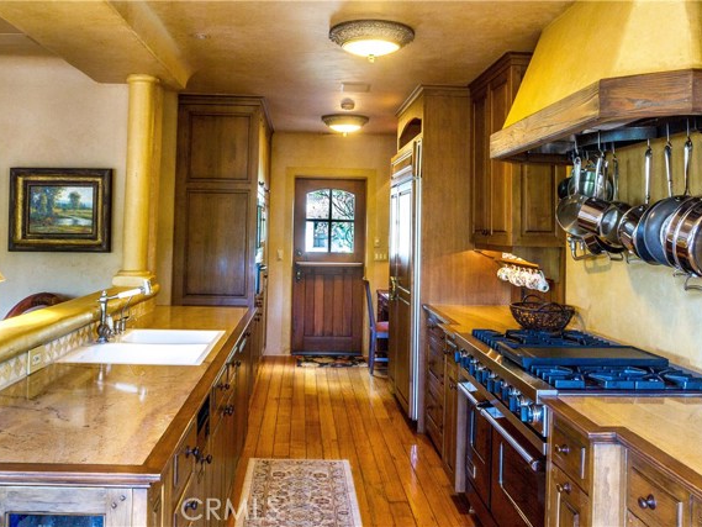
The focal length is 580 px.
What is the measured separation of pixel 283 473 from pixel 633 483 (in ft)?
7.60

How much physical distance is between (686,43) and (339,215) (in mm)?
5363

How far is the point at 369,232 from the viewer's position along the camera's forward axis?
6.86 m

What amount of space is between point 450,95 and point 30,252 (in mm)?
3164

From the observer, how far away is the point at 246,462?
3.58 meters

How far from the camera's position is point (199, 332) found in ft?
9.81

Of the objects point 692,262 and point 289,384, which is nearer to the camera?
point 692,262

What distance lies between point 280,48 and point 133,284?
172 cm

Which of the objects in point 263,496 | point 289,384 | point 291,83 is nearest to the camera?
point 263,496

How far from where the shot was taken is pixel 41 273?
4.06 metres

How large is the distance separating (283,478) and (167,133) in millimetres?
2827

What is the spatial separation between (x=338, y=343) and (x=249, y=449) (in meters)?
3.24

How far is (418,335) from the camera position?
427 cm

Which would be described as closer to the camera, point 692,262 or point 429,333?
point 692,262

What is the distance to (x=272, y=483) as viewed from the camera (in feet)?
10.7

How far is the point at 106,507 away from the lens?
4.10 feet

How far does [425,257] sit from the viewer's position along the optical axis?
417cm

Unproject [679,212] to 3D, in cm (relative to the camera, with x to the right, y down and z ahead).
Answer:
(113, -17, 198)

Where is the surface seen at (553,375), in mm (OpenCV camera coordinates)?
(699, 388, 1991)

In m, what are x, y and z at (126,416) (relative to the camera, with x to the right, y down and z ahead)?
(-0.60, 0.41, 1.58)

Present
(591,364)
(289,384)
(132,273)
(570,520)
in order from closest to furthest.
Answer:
(570,520), (591,364), (132,273), (289,384)

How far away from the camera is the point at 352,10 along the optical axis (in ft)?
9.77

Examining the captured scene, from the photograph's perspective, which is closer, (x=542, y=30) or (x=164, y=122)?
(x=542, y=30)
